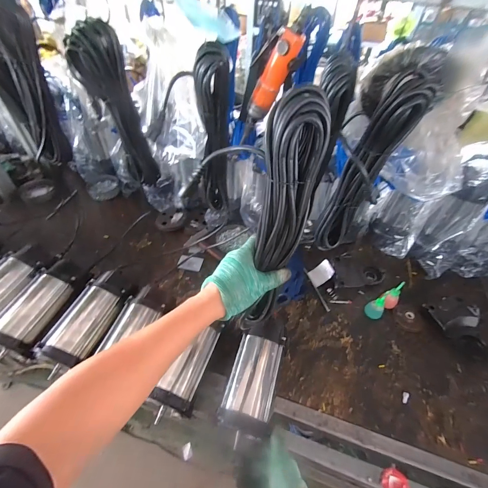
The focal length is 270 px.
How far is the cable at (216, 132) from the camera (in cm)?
54.9
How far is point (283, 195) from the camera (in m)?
0.357
